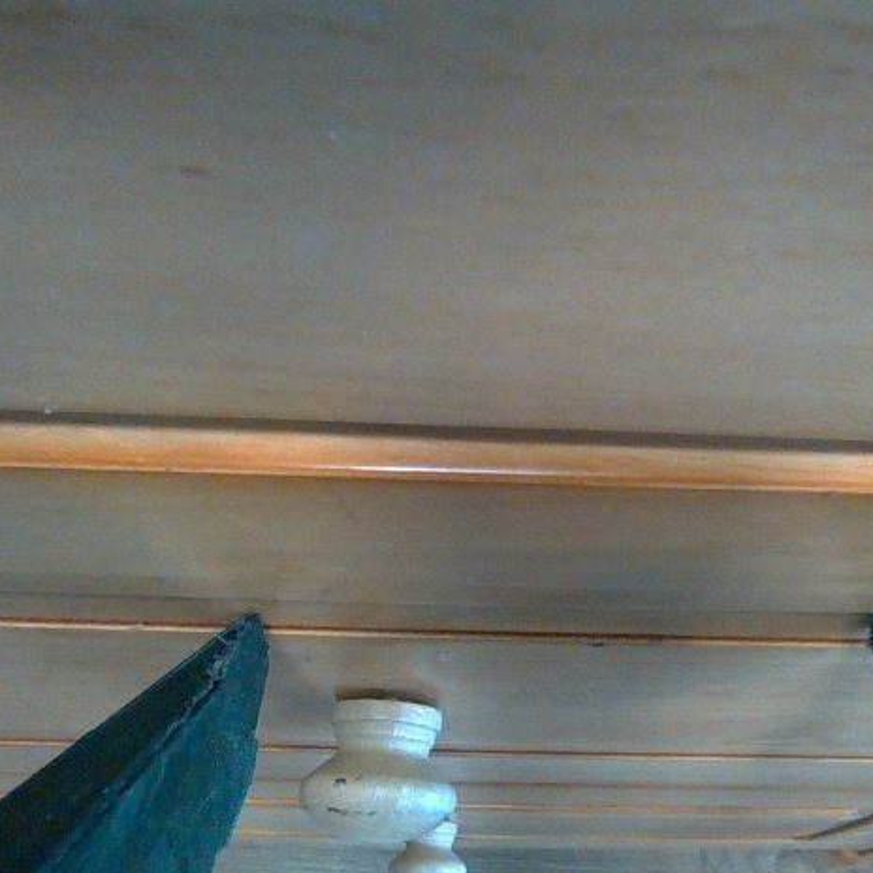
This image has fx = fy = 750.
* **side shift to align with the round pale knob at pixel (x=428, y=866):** left by 3.1 cm
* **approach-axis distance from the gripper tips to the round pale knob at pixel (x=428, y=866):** 6.5 cm
